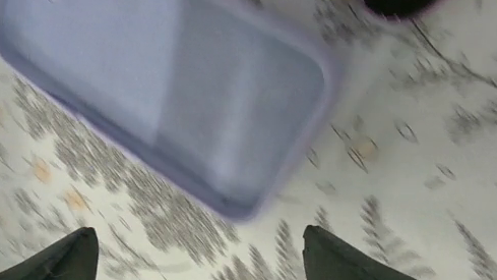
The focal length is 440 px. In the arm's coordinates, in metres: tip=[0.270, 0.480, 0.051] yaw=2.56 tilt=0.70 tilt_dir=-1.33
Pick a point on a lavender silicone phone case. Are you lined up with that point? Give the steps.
Lavender silicone phone case: at (195, 78)
Where the gripper would land if lowered straight down: (253, 191)
Gap right in the image ≈ -0.026 m
Gap up in the image ≈ 0.044 m
Image right, in the arm's axes = (cos(yaw), sin(yaw)) = (cos(2.56), sin(2.56)) = (-0.836, 0.549)
Image up, in the arm's axes = (-sin(yaw), cos(yaw)) = (-0.549, -0.836)
Move = gap right · image right + gap up · image up = -0.026 · (-0.836, 0.549) + 0.044 · (-0.549, -0.836) = (-0.002, -0.051) m
Goal = tip + move = (0.270, 0.480) + (-0.002, -0.051) = (0.268, 0.429) m
Length of the move = √((-0.002)² + (-0.051)²) = 0.051 m
Lined up (within 0.02 m)? 0.051 ≥ 0.02, so no
